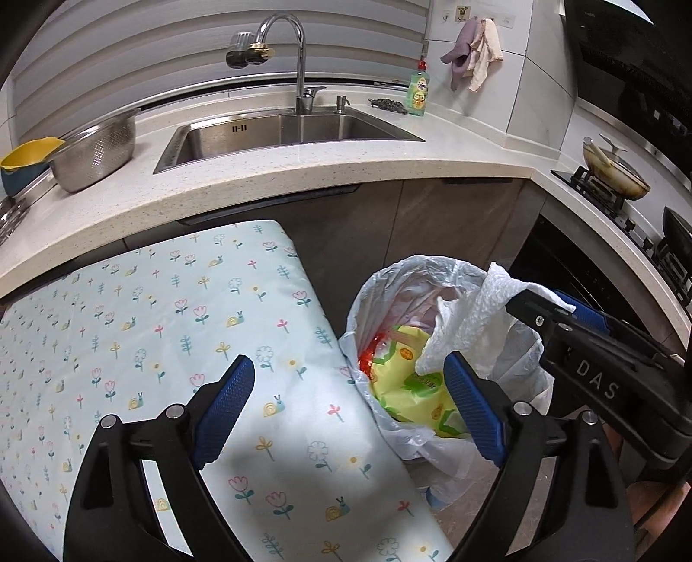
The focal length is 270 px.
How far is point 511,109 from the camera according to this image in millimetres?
601

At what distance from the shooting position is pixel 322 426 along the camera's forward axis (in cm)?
18.5

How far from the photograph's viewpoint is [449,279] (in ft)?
1.083

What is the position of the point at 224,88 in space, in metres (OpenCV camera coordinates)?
(-0.405, -0.633, 0.640)

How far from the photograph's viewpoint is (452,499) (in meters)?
0.199

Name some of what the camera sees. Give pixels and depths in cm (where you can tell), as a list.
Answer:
- steel sink [281,130]: 72.0 cm
- bin [389,285]: 32.2 cm
- metal colander [97,151]
- floral-cloth table [152,311]: 23.9 cm
- towel [467,320]
- dish soap bottle [418,91]: 74.9 cm

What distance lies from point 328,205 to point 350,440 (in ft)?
1.203

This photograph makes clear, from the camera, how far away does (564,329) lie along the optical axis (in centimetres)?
7.7

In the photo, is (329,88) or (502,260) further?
(502,260)

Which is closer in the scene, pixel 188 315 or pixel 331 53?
pixel 188 315

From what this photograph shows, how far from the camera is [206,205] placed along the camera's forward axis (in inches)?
12.84

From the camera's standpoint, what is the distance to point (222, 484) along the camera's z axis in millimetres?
139

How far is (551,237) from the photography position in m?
0.646

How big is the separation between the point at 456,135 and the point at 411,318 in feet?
1.992

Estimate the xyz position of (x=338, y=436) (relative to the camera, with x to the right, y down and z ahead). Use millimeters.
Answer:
(-7, 120, 180)

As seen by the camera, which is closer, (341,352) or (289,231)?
(341,352)

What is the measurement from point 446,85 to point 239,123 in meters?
0.780

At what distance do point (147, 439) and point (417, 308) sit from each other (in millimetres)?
370
